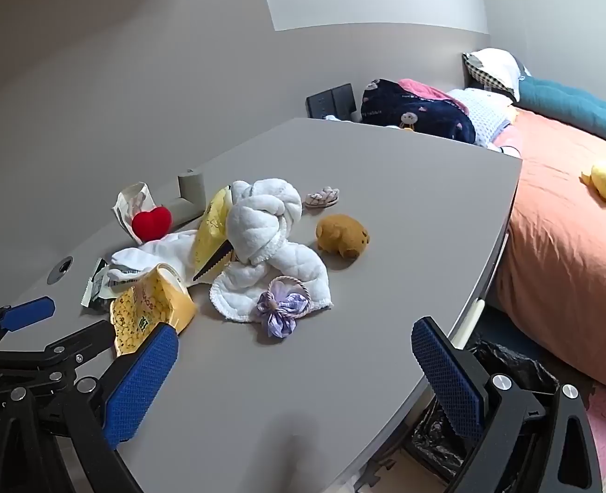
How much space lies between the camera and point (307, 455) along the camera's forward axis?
0.134m

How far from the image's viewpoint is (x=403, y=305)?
20.3 cm

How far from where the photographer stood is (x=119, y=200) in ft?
0.965

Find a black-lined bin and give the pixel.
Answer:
[442,437]

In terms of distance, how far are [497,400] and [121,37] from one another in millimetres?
582

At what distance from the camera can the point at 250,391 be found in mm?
173

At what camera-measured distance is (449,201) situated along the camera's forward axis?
285 millimetres

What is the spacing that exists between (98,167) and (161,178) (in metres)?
0.126

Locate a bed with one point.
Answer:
(573, 256)

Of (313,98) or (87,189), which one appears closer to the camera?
(87,189)

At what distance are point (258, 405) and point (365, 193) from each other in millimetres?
253

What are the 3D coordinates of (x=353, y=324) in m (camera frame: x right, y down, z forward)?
(0.037, 0.056, 0.201)

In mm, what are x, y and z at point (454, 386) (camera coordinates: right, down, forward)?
(48, 44, 72)

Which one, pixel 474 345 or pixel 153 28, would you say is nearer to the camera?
pixel 153 28

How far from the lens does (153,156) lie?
44.6 centimetres

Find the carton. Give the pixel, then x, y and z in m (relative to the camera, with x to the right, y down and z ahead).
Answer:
(150, 307), at (-0.121, 0.049, 0.201)

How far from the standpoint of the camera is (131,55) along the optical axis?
33.4 cm

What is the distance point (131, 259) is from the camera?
0.856 ft

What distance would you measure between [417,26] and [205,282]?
124.3 cm

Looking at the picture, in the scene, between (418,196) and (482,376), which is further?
(418,196)
